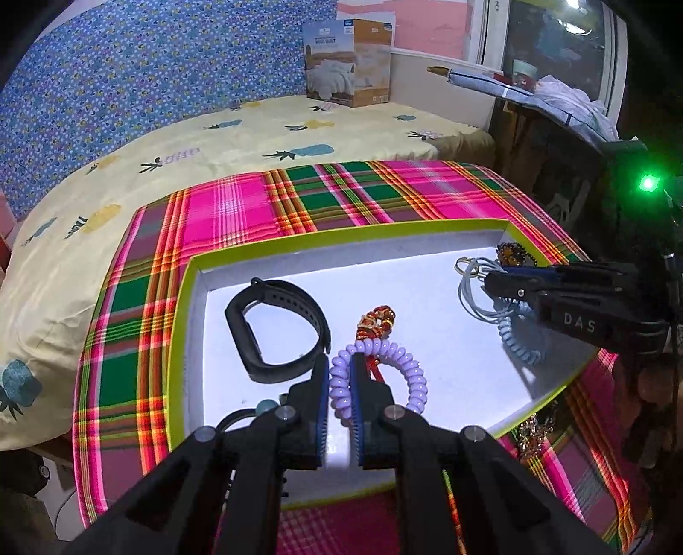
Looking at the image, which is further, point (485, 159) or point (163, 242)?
point (485, 159)

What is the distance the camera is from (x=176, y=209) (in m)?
0.251

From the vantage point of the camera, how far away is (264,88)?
1.044 meters

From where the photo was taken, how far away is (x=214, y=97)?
0.903 metres

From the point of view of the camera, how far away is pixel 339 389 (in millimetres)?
116

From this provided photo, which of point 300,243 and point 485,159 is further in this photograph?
point 485,159

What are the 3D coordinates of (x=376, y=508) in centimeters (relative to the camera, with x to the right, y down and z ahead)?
(1.8, 10.3, 9.3)

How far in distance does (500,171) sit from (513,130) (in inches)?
8.09

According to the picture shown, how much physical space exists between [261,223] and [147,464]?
21.7 cm

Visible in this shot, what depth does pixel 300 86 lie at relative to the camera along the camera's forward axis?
1.164 metres

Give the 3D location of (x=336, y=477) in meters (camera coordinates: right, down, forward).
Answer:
(-0.001, 0.088, 0.103)

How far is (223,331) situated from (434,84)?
1.461 metres

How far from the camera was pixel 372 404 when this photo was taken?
7.9 cm

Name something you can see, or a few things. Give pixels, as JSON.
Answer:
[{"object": "lilac coil", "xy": [380, 376]}]

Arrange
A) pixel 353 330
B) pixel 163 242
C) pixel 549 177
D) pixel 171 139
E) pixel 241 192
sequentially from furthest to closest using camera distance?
pixel 549 177 → pixel 171 139 → pixel 241 192 → pixel 163 242 → pixel 353 330

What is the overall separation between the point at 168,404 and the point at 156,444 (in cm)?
4.5

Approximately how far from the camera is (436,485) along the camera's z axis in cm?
4.4

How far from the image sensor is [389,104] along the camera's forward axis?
3.759 feet
